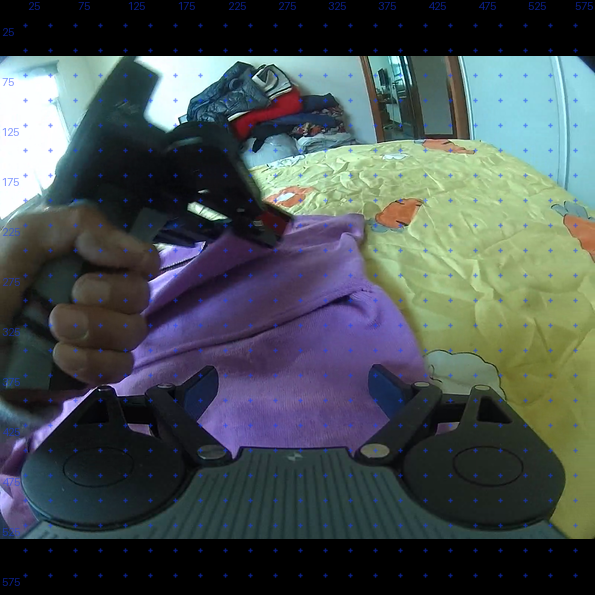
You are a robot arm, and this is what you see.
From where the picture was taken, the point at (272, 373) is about 6.8 inches away.
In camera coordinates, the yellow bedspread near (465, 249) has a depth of 8.6 inches.
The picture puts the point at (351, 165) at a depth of 19.9 inches.
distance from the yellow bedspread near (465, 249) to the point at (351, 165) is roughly 14.6 inches
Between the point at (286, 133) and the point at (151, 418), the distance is 84.9 inches.
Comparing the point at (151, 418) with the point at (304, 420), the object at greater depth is the point at (304, 420).
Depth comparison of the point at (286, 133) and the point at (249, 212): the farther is the point at (286, 133).
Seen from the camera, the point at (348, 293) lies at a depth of 7.7 inches.
